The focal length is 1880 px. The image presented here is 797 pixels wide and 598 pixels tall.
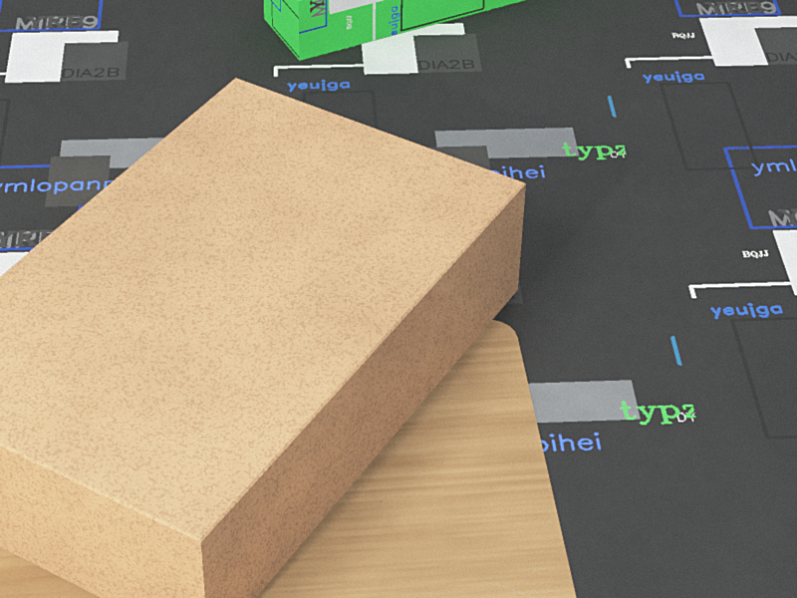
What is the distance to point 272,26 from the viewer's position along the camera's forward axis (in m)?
0.960

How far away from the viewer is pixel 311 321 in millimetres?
702

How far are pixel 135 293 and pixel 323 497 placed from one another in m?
0.105

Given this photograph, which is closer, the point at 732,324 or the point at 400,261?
the point at 400,261

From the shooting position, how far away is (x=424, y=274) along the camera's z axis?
724mm

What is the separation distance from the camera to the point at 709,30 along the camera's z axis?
3.174 feet

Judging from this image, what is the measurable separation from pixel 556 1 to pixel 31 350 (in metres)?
0.408

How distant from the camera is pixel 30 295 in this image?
71.1 cm

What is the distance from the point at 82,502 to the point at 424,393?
164 mm

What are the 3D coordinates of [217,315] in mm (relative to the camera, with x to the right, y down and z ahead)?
(-68, 6, 704)

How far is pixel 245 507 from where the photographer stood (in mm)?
641

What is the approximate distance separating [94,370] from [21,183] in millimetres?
206

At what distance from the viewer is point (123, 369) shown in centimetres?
68.1

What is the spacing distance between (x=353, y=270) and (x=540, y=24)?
11.47 inches

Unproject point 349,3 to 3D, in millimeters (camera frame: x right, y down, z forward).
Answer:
(-24, -146, 932)

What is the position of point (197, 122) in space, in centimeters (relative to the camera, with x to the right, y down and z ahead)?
(-8.5, -7.5, 79.8)

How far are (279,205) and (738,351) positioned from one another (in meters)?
0.200

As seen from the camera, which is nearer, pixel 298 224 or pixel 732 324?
pixel 298 224

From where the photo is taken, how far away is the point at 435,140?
2.923 ft

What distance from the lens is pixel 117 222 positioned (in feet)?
2.444
